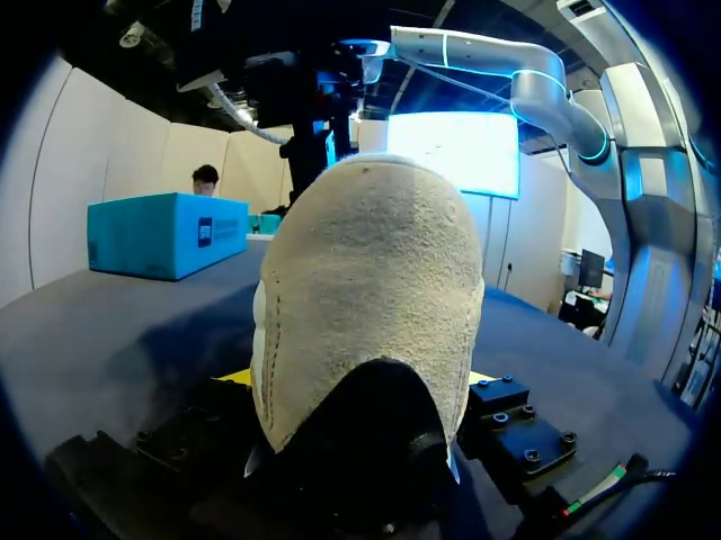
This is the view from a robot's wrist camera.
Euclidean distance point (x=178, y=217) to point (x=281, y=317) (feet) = 1.1
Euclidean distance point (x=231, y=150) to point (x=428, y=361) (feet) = 10.1
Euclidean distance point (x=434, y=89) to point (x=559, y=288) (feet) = 11.1
